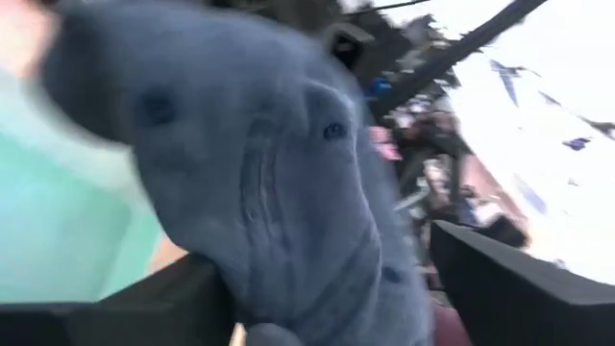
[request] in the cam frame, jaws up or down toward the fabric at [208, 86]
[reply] Up
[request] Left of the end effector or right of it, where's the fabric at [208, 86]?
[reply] Left
